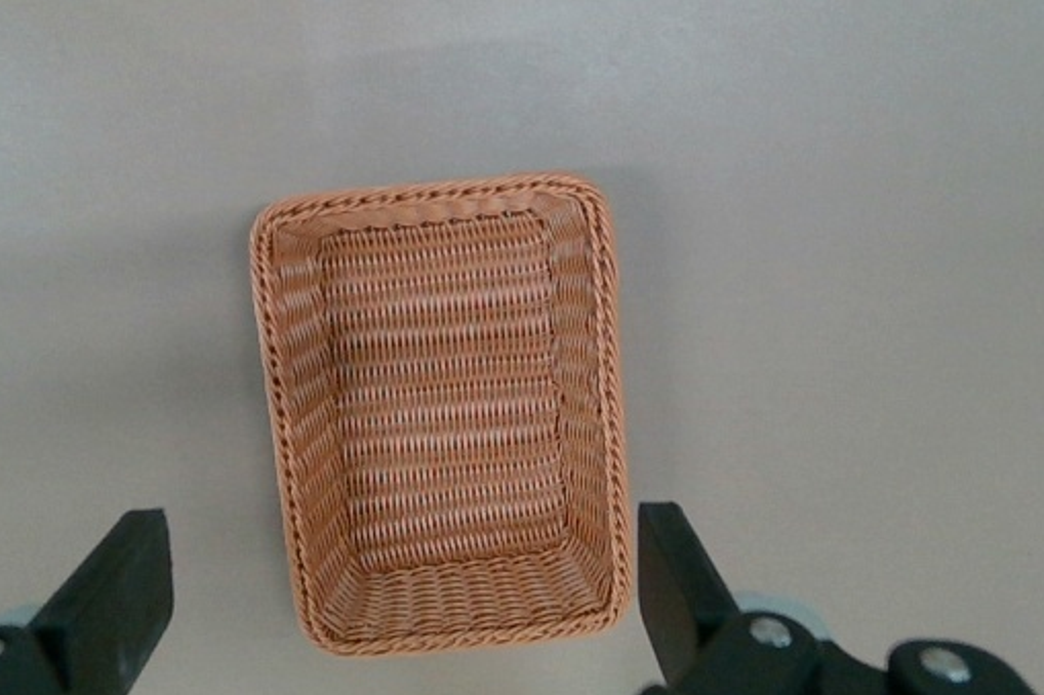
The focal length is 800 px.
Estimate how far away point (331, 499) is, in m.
0.59
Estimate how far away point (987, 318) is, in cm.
60.1
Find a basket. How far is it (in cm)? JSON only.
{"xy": [437, 318], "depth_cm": 59.4}
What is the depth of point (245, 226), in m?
0.59
